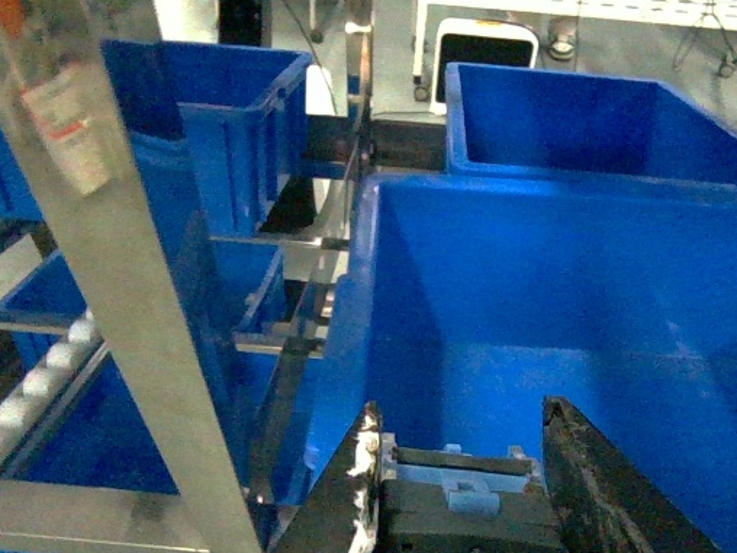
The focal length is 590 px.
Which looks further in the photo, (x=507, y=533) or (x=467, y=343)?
(x=467, y=343)

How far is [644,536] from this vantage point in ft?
0.21

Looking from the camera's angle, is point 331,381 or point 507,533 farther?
point 331,381

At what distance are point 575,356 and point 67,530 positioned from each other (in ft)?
1.41

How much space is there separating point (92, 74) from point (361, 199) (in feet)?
0.90

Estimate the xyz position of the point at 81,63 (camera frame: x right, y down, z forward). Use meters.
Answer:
(-0.075, -0.056, 0.162)

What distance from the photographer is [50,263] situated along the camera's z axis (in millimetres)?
1140

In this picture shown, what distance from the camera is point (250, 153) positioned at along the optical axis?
71.0cm

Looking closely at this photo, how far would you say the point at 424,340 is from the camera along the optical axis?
0.54 meters

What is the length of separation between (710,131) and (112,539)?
31.13 inches

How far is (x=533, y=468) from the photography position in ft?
0.30

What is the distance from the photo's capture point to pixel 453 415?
484mm

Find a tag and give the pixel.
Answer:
(64, 124)

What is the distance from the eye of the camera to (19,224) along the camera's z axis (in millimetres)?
851

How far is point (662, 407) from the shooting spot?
490 millimetres

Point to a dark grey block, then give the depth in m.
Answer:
[466,531], 0.078 m

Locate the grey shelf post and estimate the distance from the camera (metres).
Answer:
(125, 292), 0.217 metres

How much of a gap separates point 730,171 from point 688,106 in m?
0.17

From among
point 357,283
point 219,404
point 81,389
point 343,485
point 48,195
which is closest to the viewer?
point 343,485

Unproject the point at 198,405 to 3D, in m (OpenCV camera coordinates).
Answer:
(-0.075, 0.057, 0.262)
